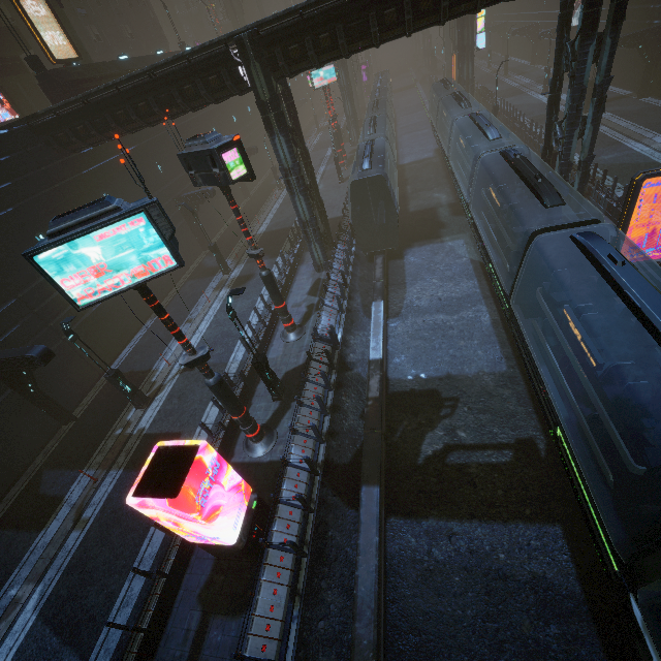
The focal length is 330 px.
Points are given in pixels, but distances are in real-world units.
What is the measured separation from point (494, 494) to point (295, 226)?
22374 mm

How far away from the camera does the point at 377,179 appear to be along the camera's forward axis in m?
18.6

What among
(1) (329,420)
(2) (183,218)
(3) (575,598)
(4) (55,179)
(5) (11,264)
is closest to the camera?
(3) (575,598)

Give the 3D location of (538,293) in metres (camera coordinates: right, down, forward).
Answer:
(6.26, -1.10, 9.94)

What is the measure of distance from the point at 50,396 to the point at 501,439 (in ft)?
69.4

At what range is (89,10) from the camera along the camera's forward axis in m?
33.0

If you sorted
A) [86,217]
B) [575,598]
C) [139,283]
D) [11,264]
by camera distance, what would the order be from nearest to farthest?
1. [86,217]
2. [139,283]
3. [575,598]
4. [11,264]

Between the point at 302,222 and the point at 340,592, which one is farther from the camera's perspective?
the point at 302,222

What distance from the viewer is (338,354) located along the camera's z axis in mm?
15570

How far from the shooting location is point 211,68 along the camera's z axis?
578 inches

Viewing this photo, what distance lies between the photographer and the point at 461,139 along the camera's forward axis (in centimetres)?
1978

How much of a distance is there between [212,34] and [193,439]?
90.5 m

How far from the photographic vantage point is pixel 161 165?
87.0 ft

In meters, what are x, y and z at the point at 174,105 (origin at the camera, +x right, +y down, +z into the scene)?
(-7.61, -10.93, 16.08)

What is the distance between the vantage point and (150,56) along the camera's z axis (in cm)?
2792

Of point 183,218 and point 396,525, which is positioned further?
point 183,218

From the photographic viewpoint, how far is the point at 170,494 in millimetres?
7426

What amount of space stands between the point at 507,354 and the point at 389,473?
7.29 meters

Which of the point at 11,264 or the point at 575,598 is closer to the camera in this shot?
the point at 575,598

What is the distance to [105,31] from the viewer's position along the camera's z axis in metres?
36.5

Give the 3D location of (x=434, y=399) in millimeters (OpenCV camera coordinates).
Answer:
(4296, 2843, 13680)

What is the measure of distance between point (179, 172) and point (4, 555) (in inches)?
1090

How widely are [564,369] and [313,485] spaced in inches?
349
